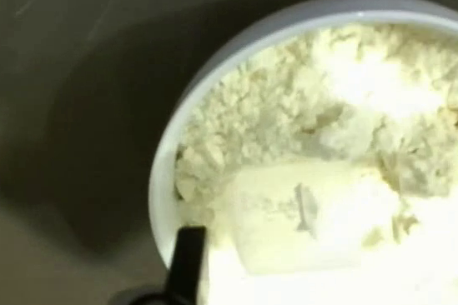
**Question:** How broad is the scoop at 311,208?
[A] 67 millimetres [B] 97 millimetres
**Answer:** A

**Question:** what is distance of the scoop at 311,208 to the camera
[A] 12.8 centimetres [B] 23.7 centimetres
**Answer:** B

